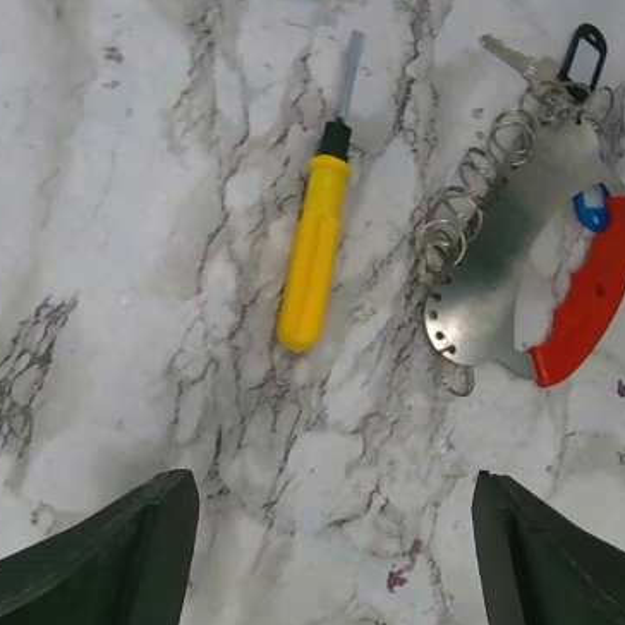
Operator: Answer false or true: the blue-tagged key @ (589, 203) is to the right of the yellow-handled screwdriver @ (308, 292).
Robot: true
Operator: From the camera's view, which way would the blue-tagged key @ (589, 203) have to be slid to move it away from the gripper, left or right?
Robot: right
